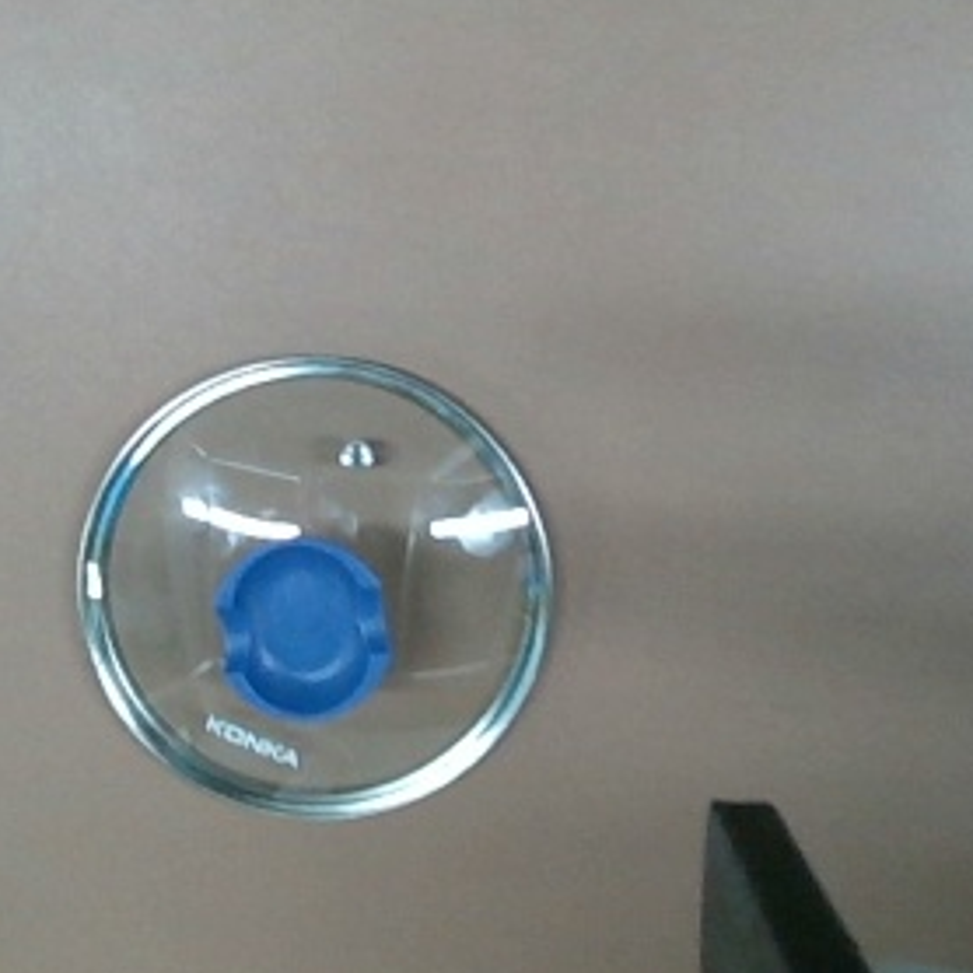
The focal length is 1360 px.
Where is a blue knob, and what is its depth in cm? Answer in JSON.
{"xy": [299, 603], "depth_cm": 45.0}
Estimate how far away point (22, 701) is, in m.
0.51
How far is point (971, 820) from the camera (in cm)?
50.5
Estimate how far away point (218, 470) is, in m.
0.50
